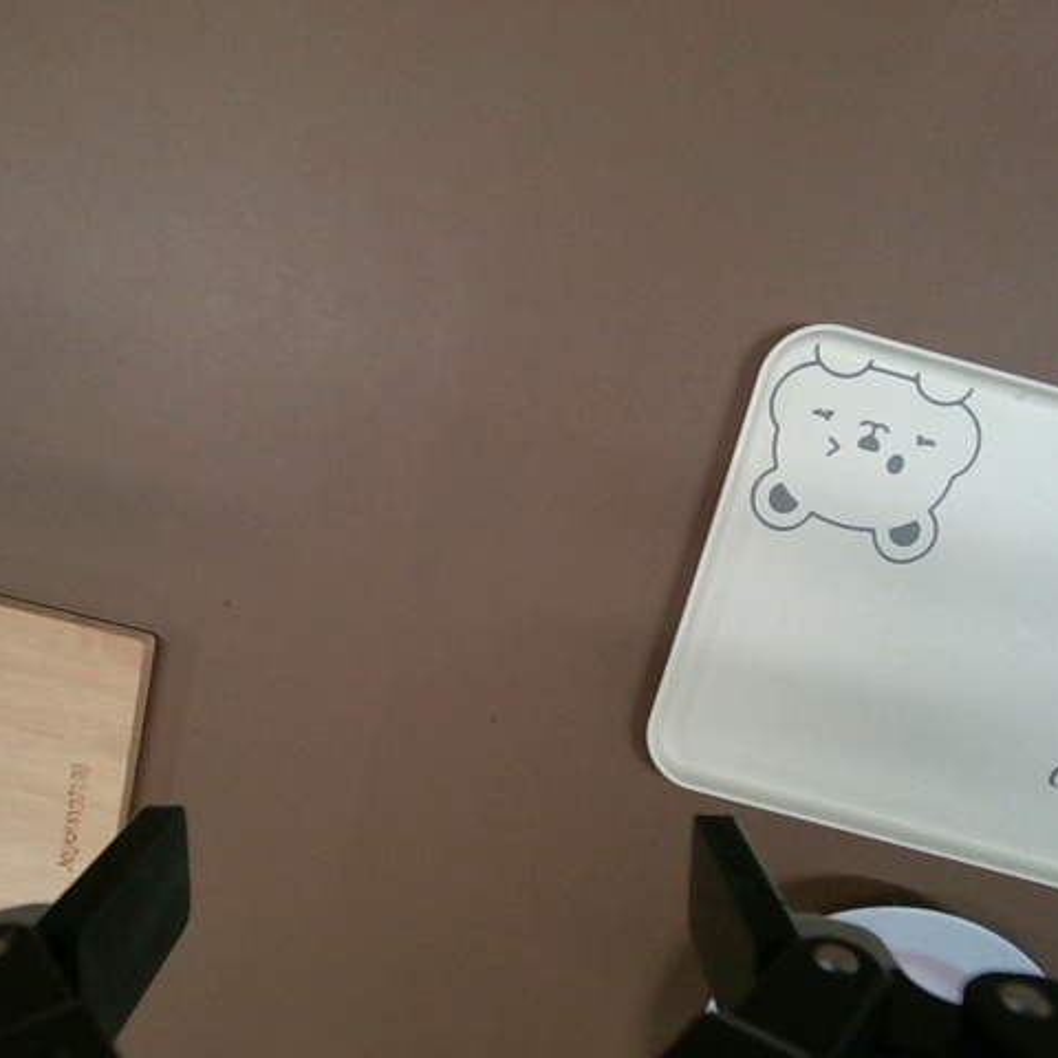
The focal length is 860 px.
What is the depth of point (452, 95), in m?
0.444
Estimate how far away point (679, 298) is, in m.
0.455
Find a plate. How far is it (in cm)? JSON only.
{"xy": [907, 937], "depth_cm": 47.8}
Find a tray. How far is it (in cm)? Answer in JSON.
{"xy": [929, 640], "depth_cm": 47.5}
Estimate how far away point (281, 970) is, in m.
0.528
